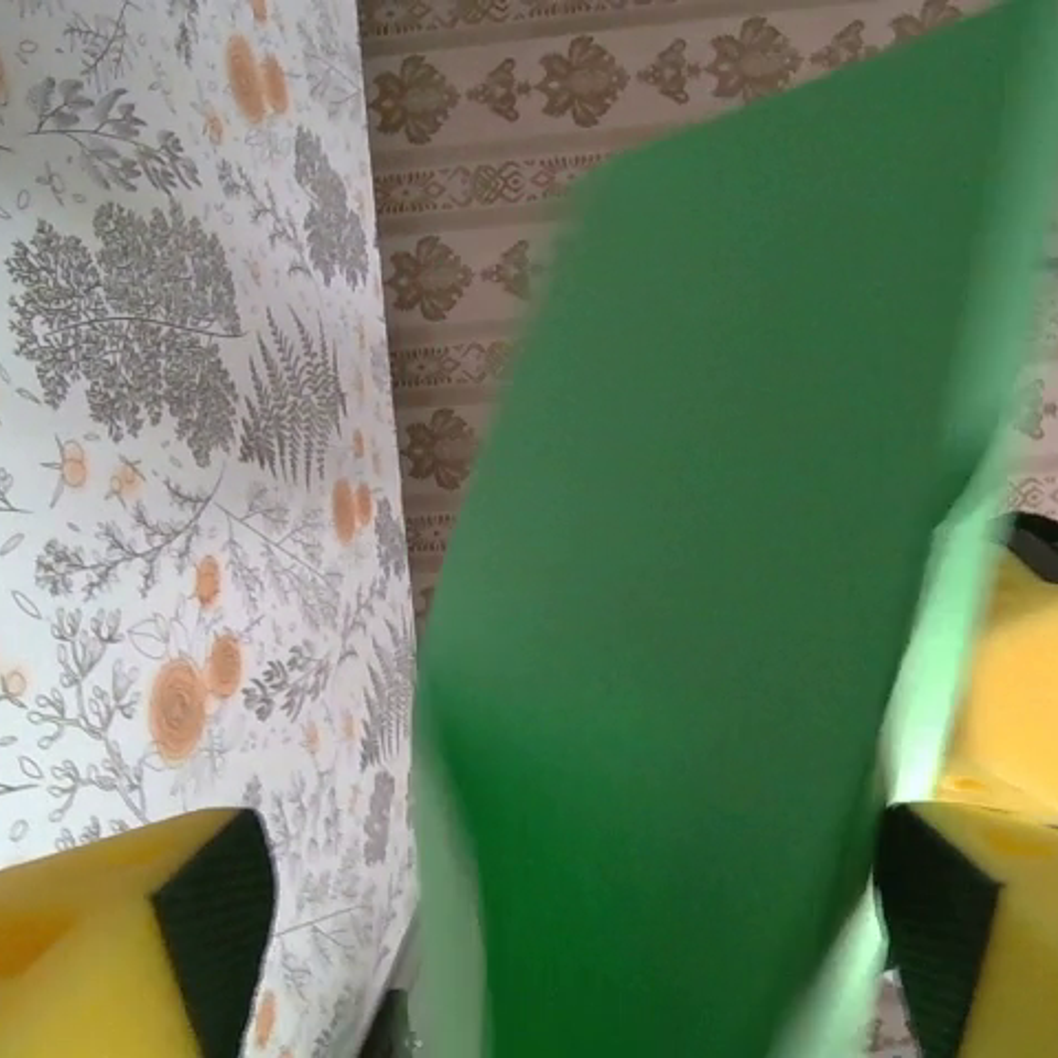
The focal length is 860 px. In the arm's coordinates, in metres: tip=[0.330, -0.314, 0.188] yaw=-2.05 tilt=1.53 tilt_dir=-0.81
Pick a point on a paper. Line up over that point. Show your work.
Paper: pixel (726, 574)
Where the gripper would land: (572, 844)
Error right in the image ≈ -0.012 m (measured in the arm's xy plane; from this camera angle, the point appears right of the landing spot)
Error up in the image ≈ 0.027 m
Image right, in the arm's axes = (cos(yaw), sin(yaw)) = (cos(-2.05), sin(-2.05)) = (-0.461, -0.887)
Image up, in the arm's axes = (-sin(yaw), cos(yaw)) = (0.887, -0.461)
Move = error right × image right + error up × image up = -0.012 × (-0.461, -0.887) + 0.027 × (0.887, -0.461) = (0.029, -0.002) m
New position = tip + move = (0.330, -0.314) + (0.029, -0.002) = (0.359, -0.316) m
Distance to move = √(0.029² + (-0.002)²) = 0.029 m
Lined up already (within 0.02 m)? 0.029 ≥ 0.02, so no
